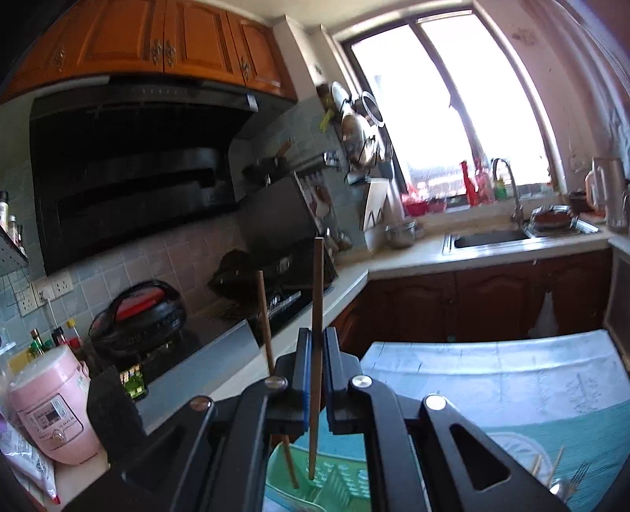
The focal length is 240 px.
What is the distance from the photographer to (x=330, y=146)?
101.2cm

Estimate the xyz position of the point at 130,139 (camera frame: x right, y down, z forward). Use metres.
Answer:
(-0.649, -0.461, 0.563)

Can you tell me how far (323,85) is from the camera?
92.7cm

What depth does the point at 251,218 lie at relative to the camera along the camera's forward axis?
1050 millimetres

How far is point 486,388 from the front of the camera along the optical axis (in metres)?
0.327

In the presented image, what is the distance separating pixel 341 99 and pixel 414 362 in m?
1.145

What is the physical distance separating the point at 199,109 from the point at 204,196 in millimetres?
387

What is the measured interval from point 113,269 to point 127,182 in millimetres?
313

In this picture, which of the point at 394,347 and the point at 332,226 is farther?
the point at 332,226

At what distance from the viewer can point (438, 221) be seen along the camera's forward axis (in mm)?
1218

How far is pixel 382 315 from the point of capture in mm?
975

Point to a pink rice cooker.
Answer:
(55, 409)

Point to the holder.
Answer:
(334, 484)

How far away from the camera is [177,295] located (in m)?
0.550

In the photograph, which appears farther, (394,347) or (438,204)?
(438,204)

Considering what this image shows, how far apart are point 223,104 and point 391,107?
1.076 metres

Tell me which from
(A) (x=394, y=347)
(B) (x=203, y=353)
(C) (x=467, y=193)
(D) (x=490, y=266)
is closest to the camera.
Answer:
(B) (x=203, y=353)

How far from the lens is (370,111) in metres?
1.110

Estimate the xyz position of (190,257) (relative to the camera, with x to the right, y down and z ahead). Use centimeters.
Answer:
(-51.8, -5.3, 90.2)
